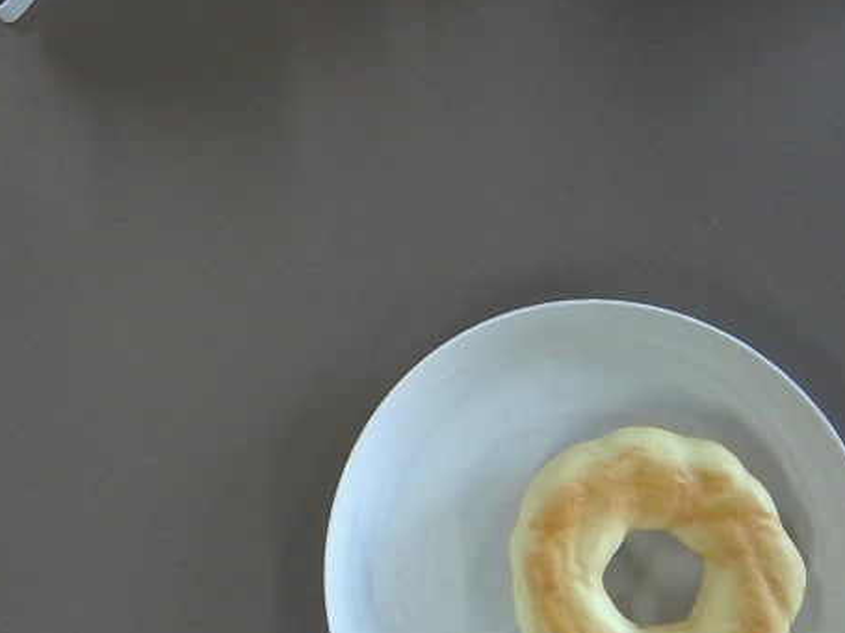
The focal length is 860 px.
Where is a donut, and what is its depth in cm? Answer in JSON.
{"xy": [626, 481], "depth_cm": 29.8}
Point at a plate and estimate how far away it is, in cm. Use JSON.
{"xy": [548, 375], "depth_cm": 32.8}
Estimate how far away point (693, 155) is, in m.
0.342
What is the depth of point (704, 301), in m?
0.334
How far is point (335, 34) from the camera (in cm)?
36.3
